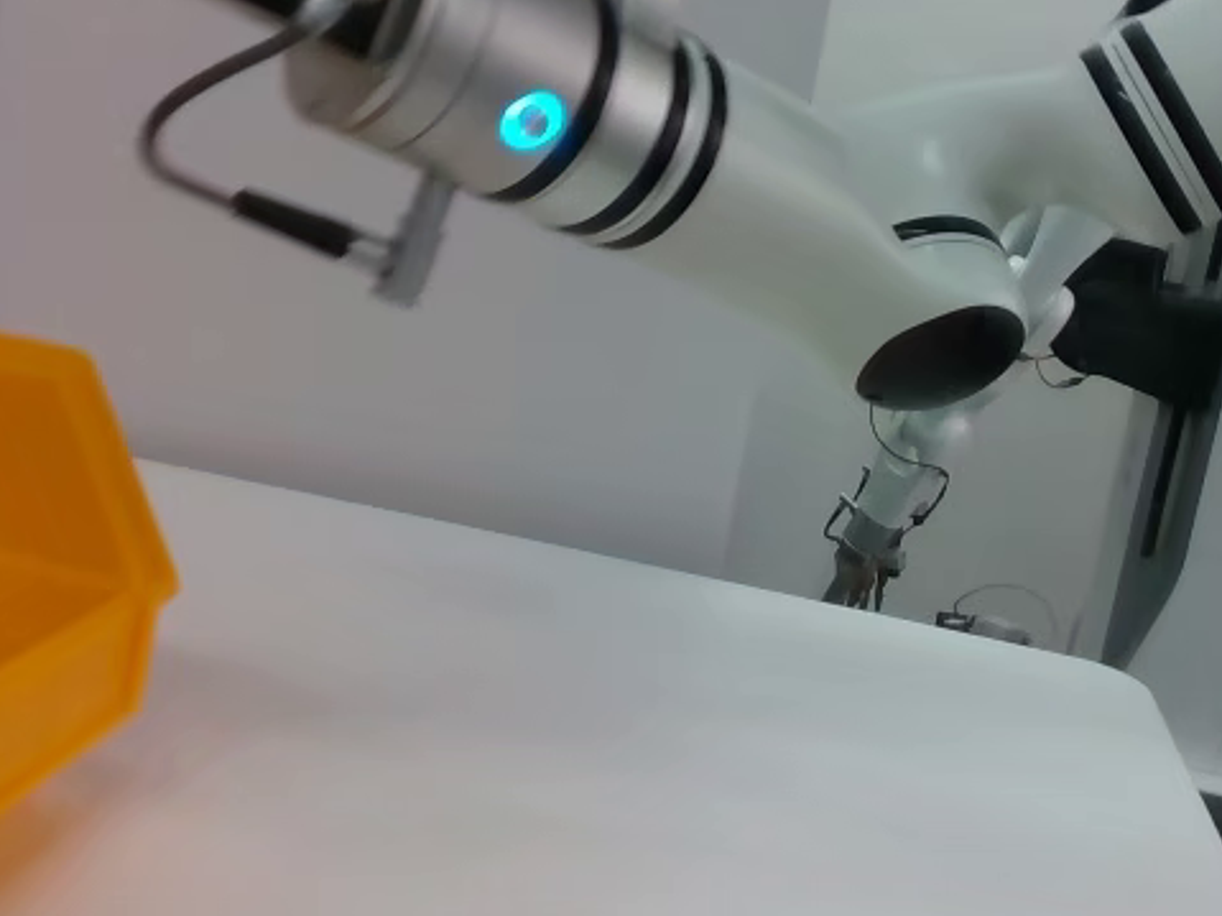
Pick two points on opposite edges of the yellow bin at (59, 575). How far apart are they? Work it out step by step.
Actual size ≈ 11.2 cm
Edges: (59, 348), (59, 766)
Apparent size = 766 - 348 = 418 px
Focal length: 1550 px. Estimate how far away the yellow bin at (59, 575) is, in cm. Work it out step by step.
Distance from the camera = focal length · actual size / apparent size = 1550 · 11.2 / 418 = 41.5 cm
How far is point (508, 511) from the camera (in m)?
0.80
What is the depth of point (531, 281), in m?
0.78
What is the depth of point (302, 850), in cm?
43.2
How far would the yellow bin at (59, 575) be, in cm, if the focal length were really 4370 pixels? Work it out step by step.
Distance from the camera = focal length · actual size / apparent size = 4370 · 11.2 / 418 = 117.1 cm
